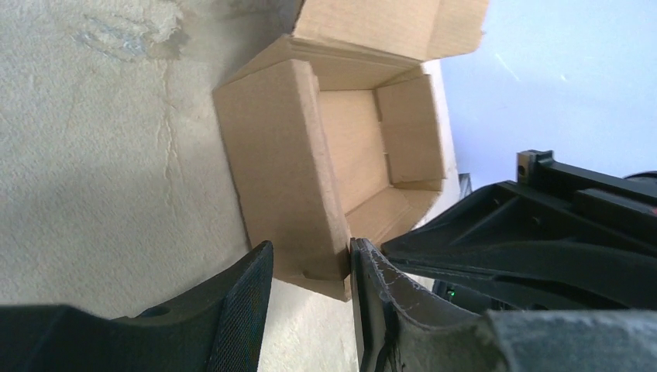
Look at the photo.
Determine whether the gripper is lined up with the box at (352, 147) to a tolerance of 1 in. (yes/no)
No
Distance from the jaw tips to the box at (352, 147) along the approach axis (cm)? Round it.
11 cm
